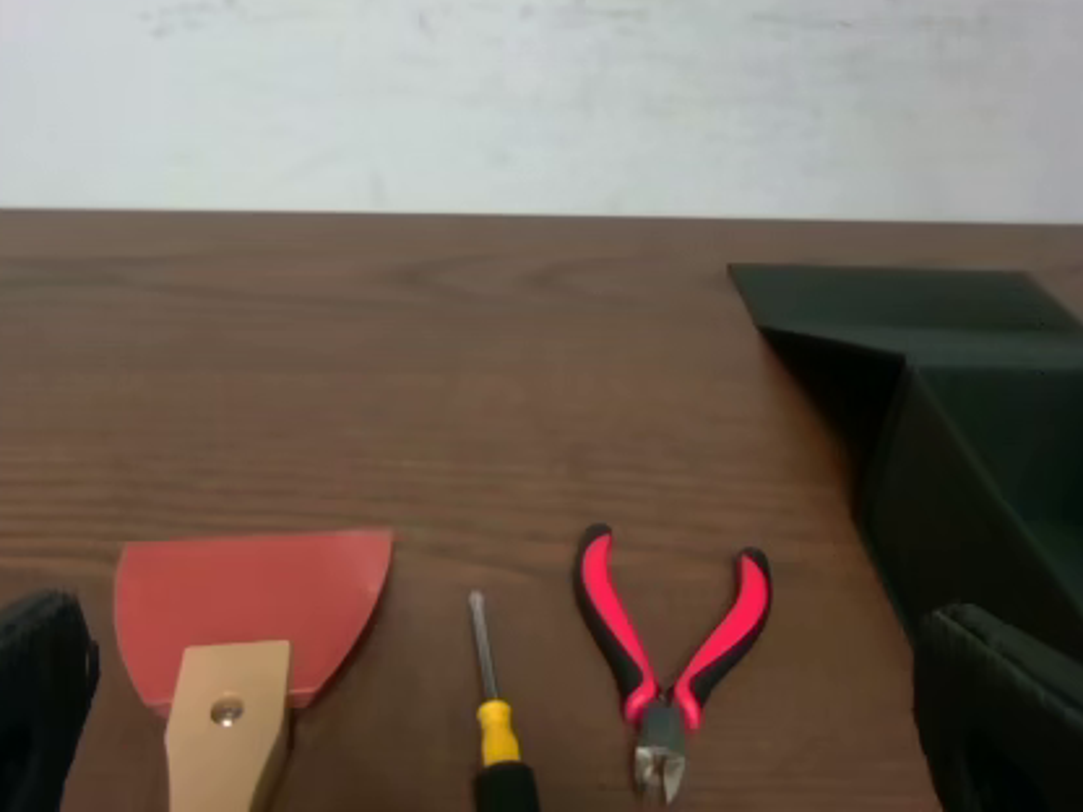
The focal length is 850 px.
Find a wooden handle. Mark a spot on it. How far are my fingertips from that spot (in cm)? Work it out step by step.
Where the fingertips would meet: pixel (501, 644), depth ≈ 9.5 cm
Wooden handle: pixel (227, 719), depth ≈ 25.6 cm
Forward = object depth - fingertip depth = 25.6 - 9.5 = 16.1 cm
Right of the fingertips ≈ -8.5 cm
Down from the fingertips ≈ 8.0 cm
Distance = √(forward² + right² + down²) = √(16.1² + (-8.5)² + 8.0²) = 19.9 cm
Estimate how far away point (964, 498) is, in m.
0.283
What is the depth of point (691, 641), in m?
0.302
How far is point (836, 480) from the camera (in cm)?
38.2
